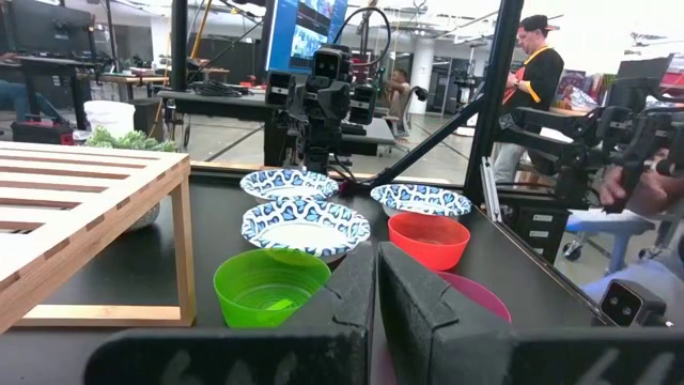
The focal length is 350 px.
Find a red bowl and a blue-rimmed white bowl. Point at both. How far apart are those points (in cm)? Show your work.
Red bowl: at (419, 228), depth ~ 57.8 cm
Blue-rimmed white bowl: at (319, 228), depth ~ 57.3 cm
Gap in the image plane ~ 16.7 cm
Depth gap = 57.8 - 57.3 = 0.5 cm
Total distance = sqrt(gap in the image plane**2 + depth gap**2) = sqrt(16.7**2 + 0.5**2) = 16.7 cm
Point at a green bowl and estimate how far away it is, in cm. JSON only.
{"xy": [267, 281], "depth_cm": 39.9}
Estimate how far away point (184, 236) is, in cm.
30.9
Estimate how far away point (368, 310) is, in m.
0.06
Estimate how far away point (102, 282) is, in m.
0.40
